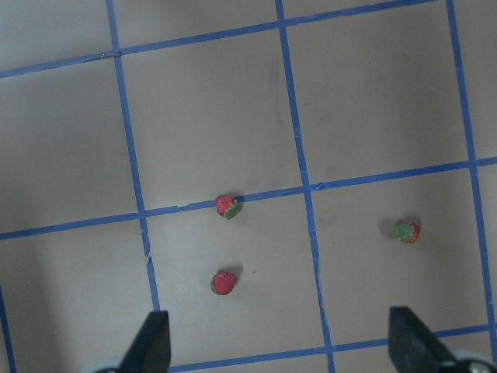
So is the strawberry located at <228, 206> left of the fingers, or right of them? For the strawberry located at <228, 206>, it's left.
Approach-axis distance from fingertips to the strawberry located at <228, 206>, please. Something like 34.0 centimeters.
